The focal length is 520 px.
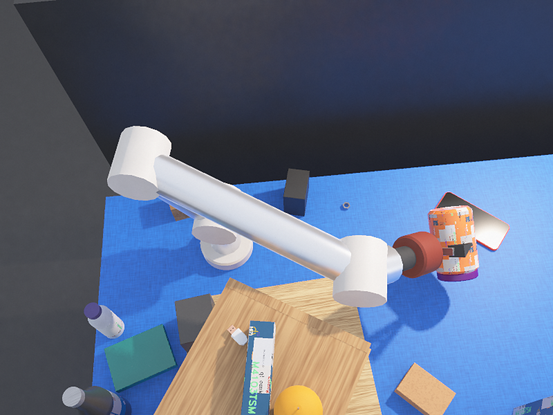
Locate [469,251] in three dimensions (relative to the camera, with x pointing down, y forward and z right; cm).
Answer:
(8.5, 100.9, 37.4)

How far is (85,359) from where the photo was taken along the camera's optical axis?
171.1cm

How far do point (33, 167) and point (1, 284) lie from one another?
487 millimetres

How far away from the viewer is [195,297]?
1.033 metres

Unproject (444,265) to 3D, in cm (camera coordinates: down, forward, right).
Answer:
(11.4, 102.2, 33.0)

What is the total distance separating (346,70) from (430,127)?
1.110 ft

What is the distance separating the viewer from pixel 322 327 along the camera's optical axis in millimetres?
849

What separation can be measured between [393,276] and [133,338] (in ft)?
1.813

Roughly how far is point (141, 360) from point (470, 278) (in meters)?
0.677

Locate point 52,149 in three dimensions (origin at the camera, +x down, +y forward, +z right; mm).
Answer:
(-234, 2105, -910)

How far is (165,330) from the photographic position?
1092mm

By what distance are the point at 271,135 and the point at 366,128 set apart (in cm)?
23.9

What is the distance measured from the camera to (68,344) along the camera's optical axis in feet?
5.698

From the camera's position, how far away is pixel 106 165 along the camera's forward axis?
2.061 m

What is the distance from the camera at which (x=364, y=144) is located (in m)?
1.369

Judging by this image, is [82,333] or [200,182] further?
[82,333]

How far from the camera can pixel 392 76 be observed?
114.2cm

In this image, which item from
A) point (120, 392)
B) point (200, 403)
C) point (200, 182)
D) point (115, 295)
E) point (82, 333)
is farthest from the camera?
point (82, 333)

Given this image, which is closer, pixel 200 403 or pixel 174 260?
pixel 200 403

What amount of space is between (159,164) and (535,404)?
2.537ft

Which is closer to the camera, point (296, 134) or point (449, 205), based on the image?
point (449, 205)

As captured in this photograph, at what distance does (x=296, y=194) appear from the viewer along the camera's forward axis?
1145mm

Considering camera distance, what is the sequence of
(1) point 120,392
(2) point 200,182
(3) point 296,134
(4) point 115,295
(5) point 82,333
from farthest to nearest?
(5) point 82,333 → (3) point 296,134 → (4) point 115,295 → (1) point 120,392 → (2) point 200,182
